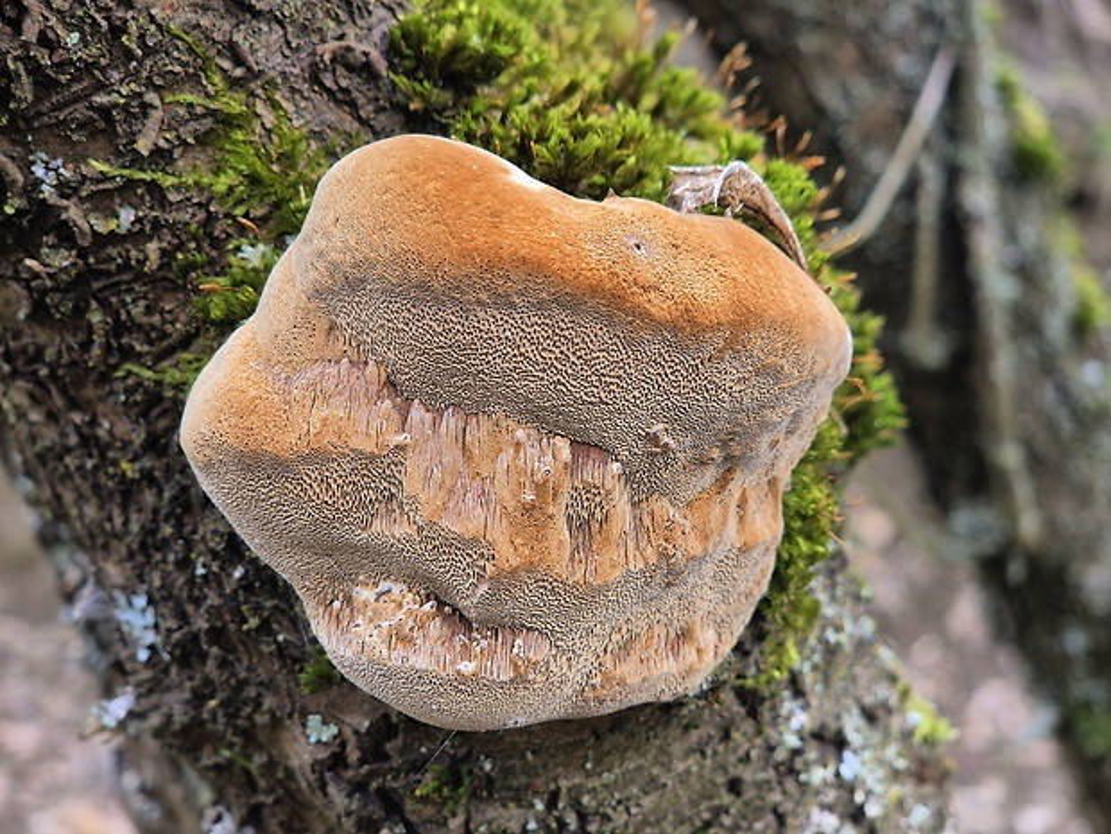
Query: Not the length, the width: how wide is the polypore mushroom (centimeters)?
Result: 8
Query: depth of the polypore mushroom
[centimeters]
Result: 16
